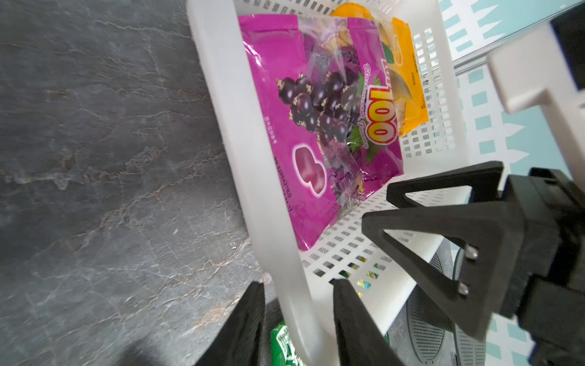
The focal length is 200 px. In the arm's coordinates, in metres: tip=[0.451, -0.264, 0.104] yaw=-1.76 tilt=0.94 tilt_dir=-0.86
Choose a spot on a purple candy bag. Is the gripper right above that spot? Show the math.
Purple candy bag: pixel (316, 127)
Where the gripper would land: (223, 265)
Offset right in the picture ~ 0.042 m
Offset up in the picture ~ 0.099 m
Picture right, in the arm's axes = (cos(yaw), sin(yaw)) = (cos(-1.76), sin(-1.76)) = (-0.188, -0.982)
Picture up, in the arm's axes = (-sin(yaw), cos(yaw)) = (0.982, -0.188)
Move = offset right * picture right + offset up * picture up = 0.042 * (-0.188, -0.982) + 0.099 * (0.982, -0.188) = (0.089, -0.060) m
Goal = tip + move = (0.451, -0.264) + (0.089, -0.060) = (0.540, -0.324) m
Length of the move = sqrt(0.089**2 + (-0.060)**2) = 0.107 m
Lined up (within 0.02 m)? 0.107 >= 0.02, so no
